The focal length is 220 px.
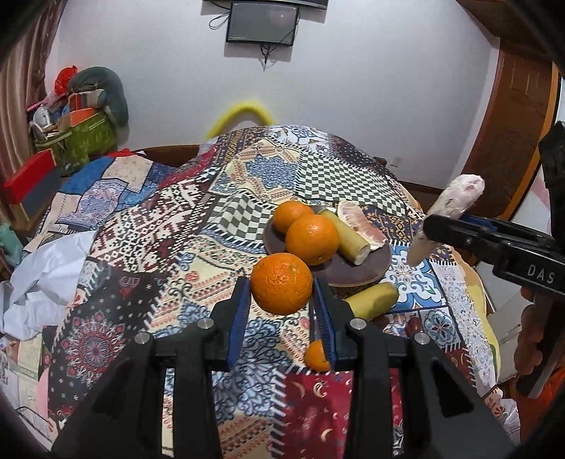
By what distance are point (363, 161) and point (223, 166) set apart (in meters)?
0.431

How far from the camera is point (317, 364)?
169 millimetres

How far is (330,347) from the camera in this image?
2.74 inches

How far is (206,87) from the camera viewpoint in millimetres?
1120

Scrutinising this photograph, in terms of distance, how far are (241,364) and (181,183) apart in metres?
0.315

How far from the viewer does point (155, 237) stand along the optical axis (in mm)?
275

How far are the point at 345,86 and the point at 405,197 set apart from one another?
108.1 cm

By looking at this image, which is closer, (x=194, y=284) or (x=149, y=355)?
(x=149, y=355)

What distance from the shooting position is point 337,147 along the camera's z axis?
2.054 feet

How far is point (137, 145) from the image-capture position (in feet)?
4.253

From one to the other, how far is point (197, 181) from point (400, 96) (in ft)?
5.385

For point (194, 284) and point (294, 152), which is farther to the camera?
point (294, 152)

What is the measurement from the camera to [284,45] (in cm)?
95.3

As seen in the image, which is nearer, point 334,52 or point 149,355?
point 149,355

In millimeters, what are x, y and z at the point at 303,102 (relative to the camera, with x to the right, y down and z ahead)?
(133, -841, 1284)

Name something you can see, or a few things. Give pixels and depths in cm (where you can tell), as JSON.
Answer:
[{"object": "patchwork tablecloth", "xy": [148, 247], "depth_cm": 26.7}, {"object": "dark screen", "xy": [262, 23]}]

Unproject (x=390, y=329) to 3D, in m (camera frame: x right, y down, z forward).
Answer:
(0.130, 0.123, 0.220)

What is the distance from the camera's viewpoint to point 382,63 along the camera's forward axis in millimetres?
1072
